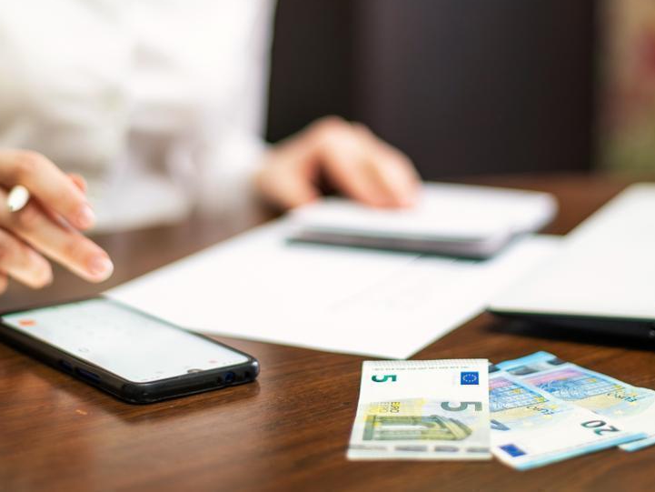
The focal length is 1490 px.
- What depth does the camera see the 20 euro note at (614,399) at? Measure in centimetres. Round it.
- 72 centimetres
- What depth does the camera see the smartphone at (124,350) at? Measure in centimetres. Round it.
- 77 centimetres
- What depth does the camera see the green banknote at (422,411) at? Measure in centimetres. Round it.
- 70 centimetres
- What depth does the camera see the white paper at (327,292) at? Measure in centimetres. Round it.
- 92 centimetres
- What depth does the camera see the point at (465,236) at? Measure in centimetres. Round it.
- 100 centimetres
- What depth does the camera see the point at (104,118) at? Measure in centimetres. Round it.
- 119 centimetres
